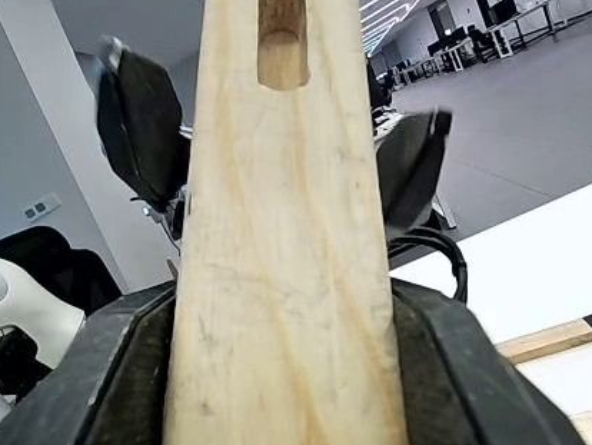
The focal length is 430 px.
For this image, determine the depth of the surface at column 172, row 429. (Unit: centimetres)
Close to 6.7 centimetres.
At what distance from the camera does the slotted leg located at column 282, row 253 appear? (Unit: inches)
Roughly 3.2 inches from the viewpoint.
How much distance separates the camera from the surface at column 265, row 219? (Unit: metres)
Maybe 0.085 metres.
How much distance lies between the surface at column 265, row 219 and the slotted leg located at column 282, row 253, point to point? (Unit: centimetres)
0.8 centimetres
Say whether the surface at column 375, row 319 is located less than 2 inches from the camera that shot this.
no
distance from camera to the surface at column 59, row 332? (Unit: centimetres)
30.6 centimetres from the camera.
